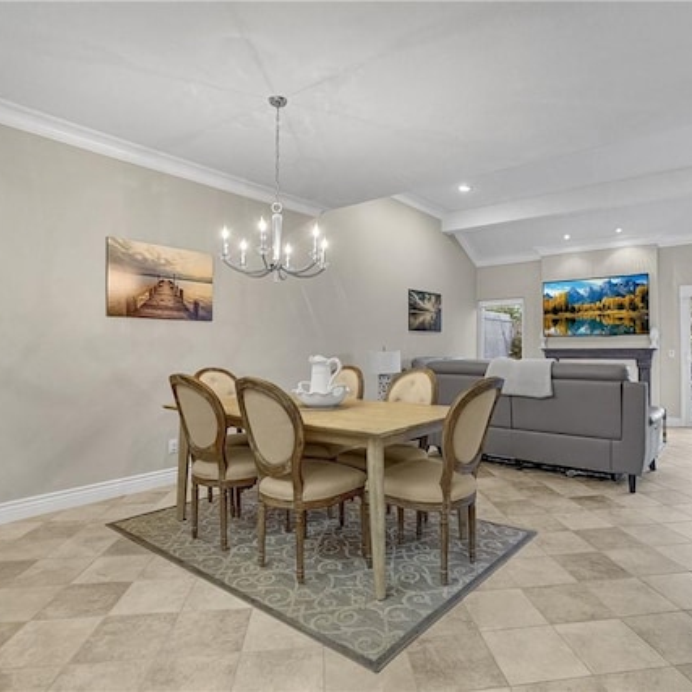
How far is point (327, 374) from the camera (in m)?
2.930
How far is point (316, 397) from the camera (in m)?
2.887
